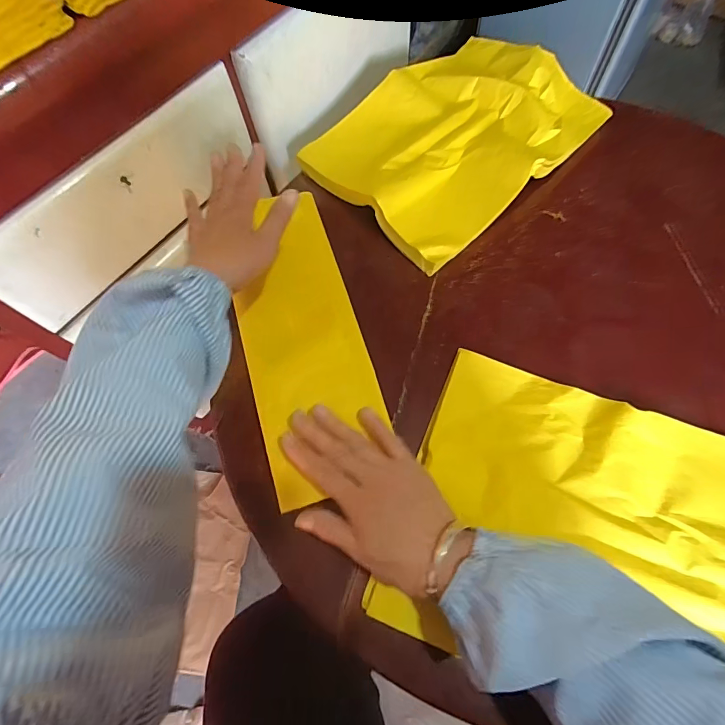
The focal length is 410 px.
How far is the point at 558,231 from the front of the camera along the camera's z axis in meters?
0.511

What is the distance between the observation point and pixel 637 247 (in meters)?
0.498

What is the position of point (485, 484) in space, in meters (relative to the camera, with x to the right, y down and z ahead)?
(0.114, 0.113, 0.387)

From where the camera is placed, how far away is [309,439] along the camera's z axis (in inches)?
14.51

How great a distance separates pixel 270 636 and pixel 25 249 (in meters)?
0.437

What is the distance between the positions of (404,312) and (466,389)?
0.378 ft

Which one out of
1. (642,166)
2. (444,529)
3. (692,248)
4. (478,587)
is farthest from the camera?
(642,166)

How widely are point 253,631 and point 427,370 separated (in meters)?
0.305

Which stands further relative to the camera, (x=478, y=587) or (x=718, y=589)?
(x=718, y=589)

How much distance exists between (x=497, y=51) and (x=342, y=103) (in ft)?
0.763

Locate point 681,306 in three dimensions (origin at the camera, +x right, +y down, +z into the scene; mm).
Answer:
(343, -61, 447)

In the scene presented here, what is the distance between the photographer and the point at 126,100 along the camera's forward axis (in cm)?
42.4

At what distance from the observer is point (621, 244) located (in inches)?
19.73

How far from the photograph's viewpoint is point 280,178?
61.2cm

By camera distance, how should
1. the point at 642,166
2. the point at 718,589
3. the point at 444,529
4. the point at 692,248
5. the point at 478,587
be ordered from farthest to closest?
the point at 642,166 → the point at 692,248 → the point at 718,589 → the point at 444,529 → the point at 478,587

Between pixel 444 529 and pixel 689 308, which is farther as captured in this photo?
pixel 689 308

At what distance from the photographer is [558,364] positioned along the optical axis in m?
0.449

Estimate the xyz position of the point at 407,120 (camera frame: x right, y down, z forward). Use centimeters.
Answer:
(6.0, -32.3, 55.2)

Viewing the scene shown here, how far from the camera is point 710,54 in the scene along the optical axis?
1340mm

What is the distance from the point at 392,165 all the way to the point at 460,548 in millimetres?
437

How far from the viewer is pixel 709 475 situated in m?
0.386

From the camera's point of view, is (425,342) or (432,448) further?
(425,342)

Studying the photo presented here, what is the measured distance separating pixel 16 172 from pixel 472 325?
466 millimetres
